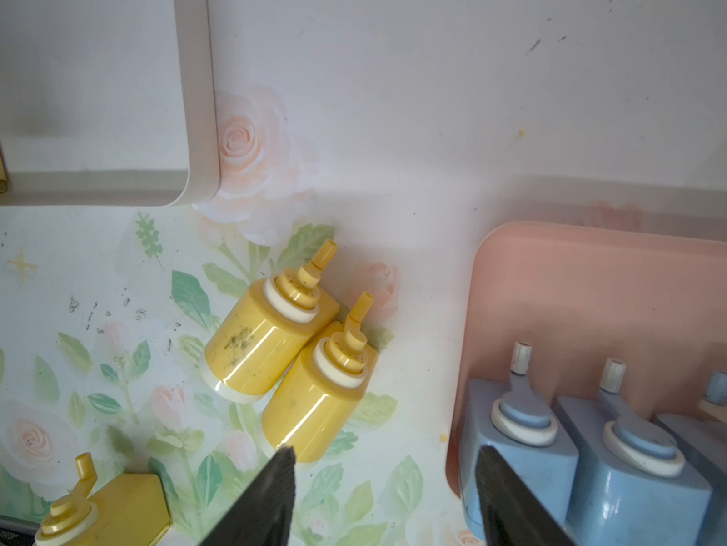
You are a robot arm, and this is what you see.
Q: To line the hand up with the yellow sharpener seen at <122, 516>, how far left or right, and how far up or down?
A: left: 231 millimetres, then down: 199 millimetres
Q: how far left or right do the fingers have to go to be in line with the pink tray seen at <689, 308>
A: right: 208 millimetres
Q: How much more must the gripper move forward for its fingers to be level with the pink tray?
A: 121 millimetres
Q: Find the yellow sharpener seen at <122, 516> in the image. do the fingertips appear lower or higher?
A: higher
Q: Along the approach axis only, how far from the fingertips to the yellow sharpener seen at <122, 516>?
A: 89 millimetres
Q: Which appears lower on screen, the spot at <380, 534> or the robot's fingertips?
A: the spot at <380, 534>
